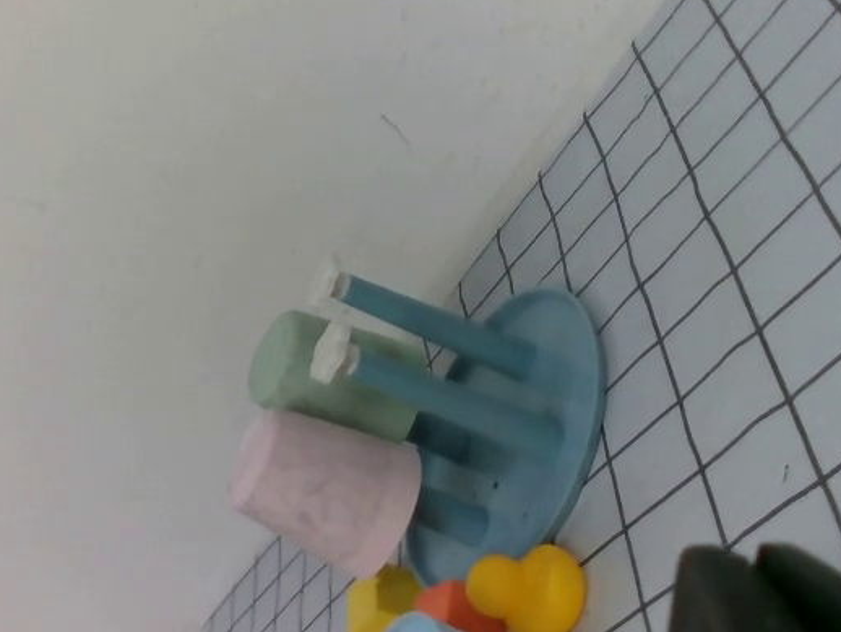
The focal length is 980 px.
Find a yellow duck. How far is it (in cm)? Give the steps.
Location: (536, 592)
Opposite edges: (486, 556), (576, 619)
Size in pixels = sqrt((576 - 486)**2 + (619 - 556)**2) = 110 px
True size ~ 4.1 cm
Depth = focal length * true size / size in pixels = 980 * 4.1 / 110 = 36.5 cm
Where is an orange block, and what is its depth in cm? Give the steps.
Location: (445, 601)
Opposite edges: (428, 590), (505, 627)
Size in pixels = sqrt((505 - 428)**2 + (627 - 590)**2) = 85 px
True size ~ 3.6 cm
Depth = focal length * true size / size in pixels = 980 * 3.6 / 85 = 41.5 cm
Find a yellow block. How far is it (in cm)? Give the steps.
Location: (377, 600)
Opposite edges: (347, 628), (410, 571)
Size in pixels = sqrt((410 - 347)**2 + (628 - 571)**2) = 85 px
True size ~ 4.1 cm
Depth = focal length * true size / size in pixels = 980 * 4.1 / 85 = 47.3 cm
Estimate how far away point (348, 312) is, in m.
0.52
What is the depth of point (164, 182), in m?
0.54
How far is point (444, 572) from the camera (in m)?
0.46
